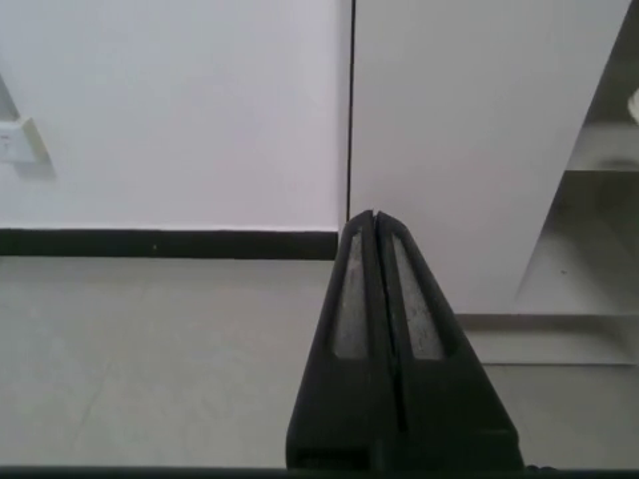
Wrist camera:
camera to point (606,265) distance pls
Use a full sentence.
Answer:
The depth of point (606,265) is 592 mm.
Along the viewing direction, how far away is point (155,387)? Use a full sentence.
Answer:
Point (155,387) lies at roughly 602 mm from the camera.
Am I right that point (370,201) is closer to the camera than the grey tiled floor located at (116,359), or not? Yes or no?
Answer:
Yes.
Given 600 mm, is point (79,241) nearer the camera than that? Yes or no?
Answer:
No.
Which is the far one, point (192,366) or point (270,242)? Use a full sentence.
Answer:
Comparing point (270,242) and point (192,366), the more distant object is point (270,242).
